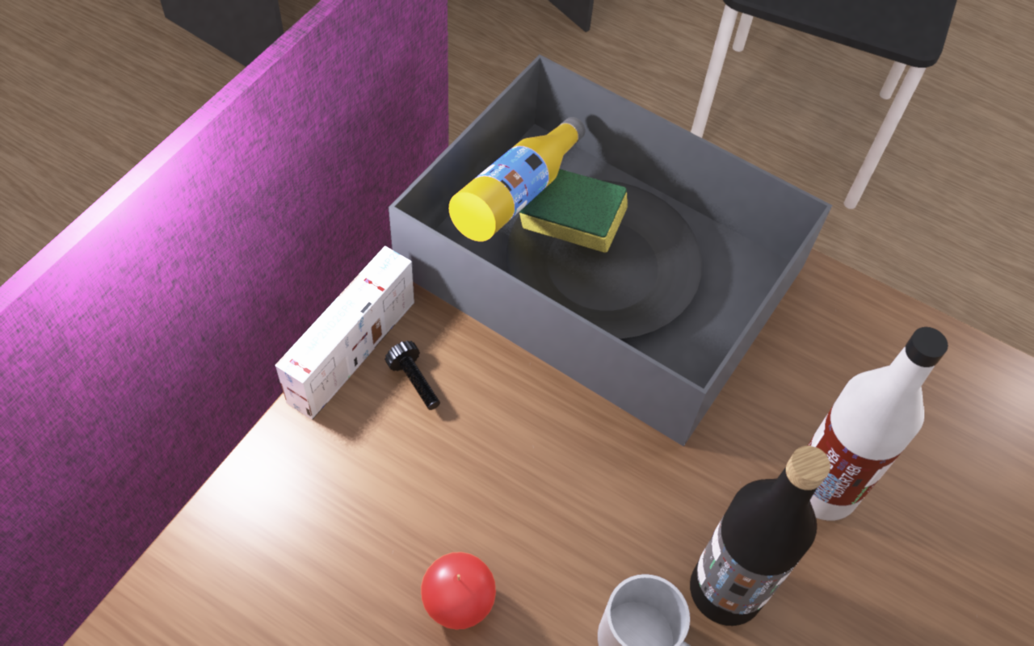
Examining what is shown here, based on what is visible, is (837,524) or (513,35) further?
(513,35)

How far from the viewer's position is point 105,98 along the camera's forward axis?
8.081ft

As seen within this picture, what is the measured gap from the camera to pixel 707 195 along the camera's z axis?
129.5cm

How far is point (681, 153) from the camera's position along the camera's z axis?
1.27 m

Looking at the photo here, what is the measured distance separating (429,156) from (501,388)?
0.51 m

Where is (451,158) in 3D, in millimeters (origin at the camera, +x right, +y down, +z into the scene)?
(-77, -191, 1223)

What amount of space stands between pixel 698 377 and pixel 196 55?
182.1 cm

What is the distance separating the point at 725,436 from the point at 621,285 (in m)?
0.22

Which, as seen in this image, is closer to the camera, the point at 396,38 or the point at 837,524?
the point at 837,524

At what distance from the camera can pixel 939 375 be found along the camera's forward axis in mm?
1216

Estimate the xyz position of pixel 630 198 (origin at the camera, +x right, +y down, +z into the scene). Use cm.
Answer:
(14.2, -15.6, 131.2)

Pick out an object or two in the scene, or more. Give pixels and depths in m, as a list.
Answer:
- plate (620, 276): 1.262 m
- bolt (406, 362): 1.161 m

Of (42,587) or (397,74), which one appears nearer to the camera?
(42,587)

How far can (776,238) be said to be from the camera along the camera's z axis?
1.28 m

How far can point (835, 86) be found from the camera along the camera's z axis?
259.9cm

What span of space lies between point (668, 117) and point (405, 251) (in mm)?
1456

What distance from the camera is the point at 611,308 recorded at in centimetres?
123.6

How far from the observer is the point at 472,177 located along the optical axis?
1.30 m
